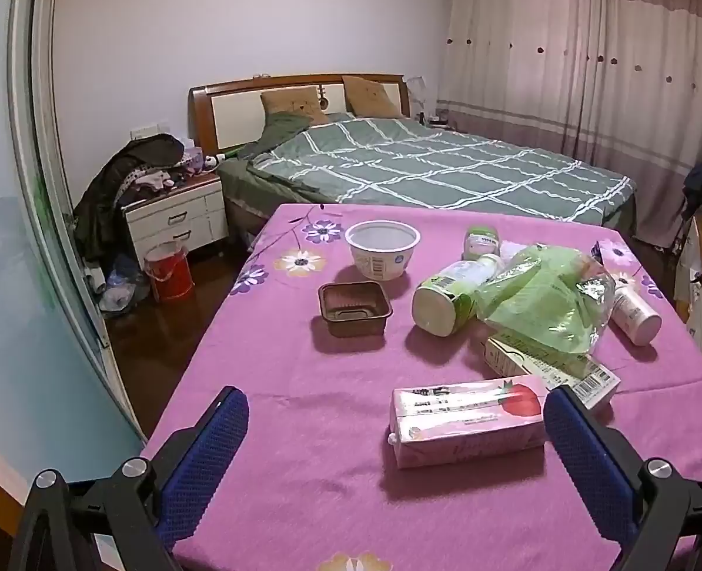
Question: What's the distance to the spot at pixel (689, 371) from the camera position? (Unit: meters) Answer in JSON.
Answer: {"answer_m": 0.3}

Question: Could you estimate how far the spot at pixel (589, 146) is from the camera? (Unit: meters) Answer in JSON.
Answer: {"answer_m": 2.4}

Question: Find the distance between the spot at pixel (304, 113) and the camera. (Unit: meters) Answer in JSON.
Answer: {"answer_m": 2.2}

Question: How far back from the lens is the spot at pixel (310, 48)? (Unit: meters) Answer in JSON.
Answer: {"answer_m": 2.3}

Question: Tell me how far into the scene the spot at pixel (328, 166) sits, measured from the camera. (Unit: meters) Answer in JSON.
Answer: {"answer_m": 1.6}

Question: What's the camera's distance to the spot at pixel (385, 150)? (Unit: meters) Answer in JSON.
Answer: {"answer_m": 2.0}

